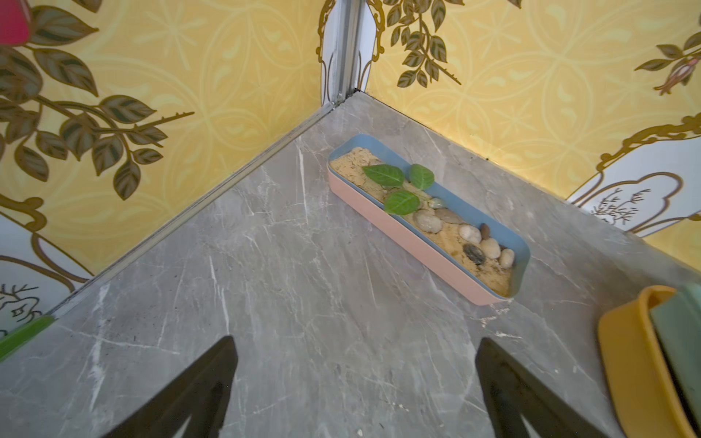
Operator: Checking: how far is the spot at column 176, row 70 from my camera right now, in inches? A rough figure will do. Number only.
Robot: 10
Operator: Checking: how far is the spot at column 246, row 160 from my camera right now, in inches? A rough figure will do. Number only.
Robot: 16
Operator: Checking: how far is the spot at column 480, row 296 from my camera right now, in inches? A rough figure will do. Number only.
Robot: 10
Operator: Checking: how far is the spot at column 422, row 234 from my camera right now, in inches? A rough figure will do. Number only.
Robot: 11
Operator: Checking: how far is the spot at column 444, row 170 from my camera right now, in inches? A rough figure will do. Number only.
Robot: 16
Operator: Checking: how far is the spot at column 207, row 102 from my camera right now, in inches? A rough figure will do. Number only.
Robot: 12
